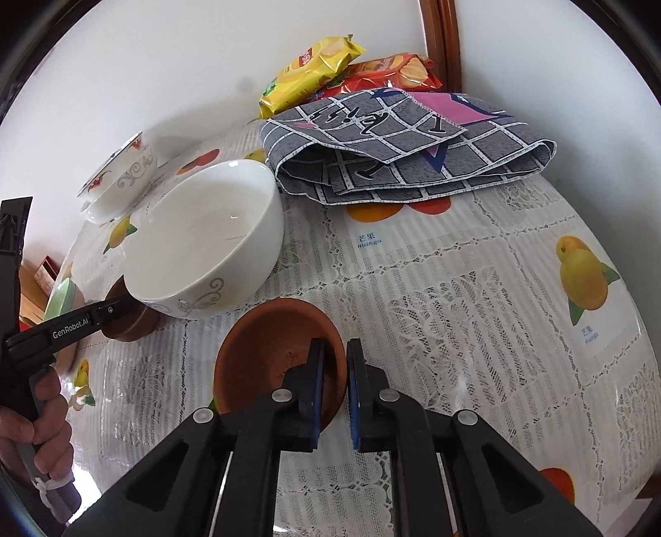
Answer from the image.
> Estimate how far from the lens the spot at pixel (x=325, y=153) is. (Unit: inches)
8.0 inches.
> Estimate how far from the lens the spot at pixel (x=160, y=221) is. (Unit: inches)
6.6 inches.
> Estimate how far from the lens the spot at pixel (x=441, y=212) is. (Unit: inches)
7.0 inches.
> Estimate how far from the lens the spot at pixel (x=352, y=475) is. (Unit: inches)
3.9 inches.
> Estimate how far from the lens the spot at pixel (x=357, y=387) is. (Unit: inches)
3.3 inches.
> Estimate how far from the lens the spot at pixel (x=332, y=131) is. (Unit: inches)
8.6 inches.
